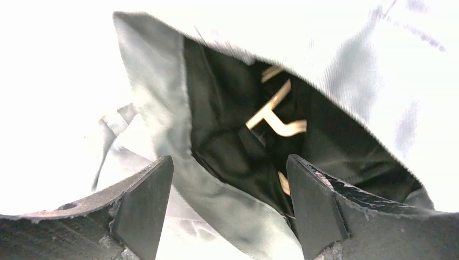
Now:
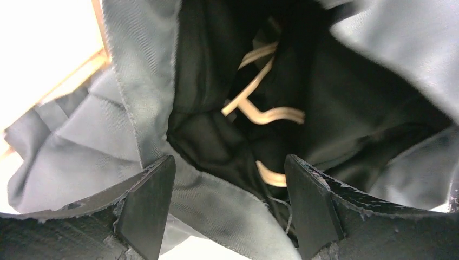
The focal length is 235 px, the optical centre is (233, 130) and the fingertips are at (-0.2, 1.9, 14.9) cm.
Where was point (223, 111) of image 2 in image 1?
[246, 124]
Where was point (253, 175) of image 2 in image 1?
[275, 190]
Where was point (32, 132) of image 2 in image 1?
[103, 136]
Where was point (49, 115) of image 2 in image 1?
[114, 123]
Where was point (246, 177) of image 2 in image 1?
[268, 191]
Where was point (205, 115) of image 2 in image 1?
[228, 132]
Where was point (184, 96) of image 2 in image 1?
[201, 115]
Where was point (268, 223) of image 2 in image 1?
[284, 234]
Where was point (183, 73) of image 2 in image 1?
[196, 95]
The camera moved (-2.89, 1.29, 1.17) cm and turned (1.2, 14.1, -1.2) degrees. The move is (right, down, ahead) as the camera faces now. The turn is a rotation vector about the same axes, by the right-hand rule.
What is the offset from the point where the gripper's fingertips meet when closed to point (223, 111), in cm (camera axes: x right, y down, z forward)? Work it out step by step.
Match in image 1: (246, 124)
Lens distortion: small
Corrected for the turn = (246, 124) rotated by (-1.2, -14.1, 1.2) degrees = (188, 129)
Shift in x = 188 - 223 = -35 px
Pixels from centre = 188 - 233 = -45 px
Depth = (focal length * move right - pixels from centre * move ahead) / shift = (235 * (-2.89) - (-45) * 1.17) / (-35) = (-679.15 - (-52.65)) / (-35) = -626.5 / (-35) = 17.9 cm
Right of the camera = (x - centre x) * depth / focal length = (223 - 233) * 17.9 / 235 = -0.8 cm
Down from the camera = (y - centre y) * depth / focal length = (111 - 130) * 17.9 / 235 = -1.4 cm
Offset = (right, down, depth) - fingertips = (-0.8, -1.4, 17.9) - (-0.2, 1.9, 14.9) = (-0.6, -3.3, 3.0) cm
Between the fingers? no
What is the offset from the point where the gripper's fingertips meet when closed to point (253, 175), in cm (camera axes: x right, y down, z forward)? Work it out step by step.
Match in image 1: (275, 190)
Lens distortion: small
Corrected for the turn = (275, 190) rotated by (-1.2, -14.1, 1.2) degrees = (215, 195)
Shift in x = 215 - 253 = -38 px
Pixels from centre = 215 - 233 = -18 px
Depth = (focal length * move right - pixels from centre * move ahead) / shift = (235 * (-2.89) - (-18) * 1.17) / (-38) = (-679.15 - (-21.06)) / (-38) = -658.09 / (-38) = 17.3 cm
Right of the camera = (x - centre x) * depth / focal length = (253 - 233) * 17.3 / 235 = 1.5 cm
Down from the camera = (y - centre y) * depth / focal length = (175 - 130) * 17.3 / 235 = 3.3 cm
Offset = (right, down, depth) - fingertips = (1.5, 3.3, 17.3) - (-0.2, 1.9, 14.9) = (1.7, 1.4, 2.4) cm
Between the fingers? no
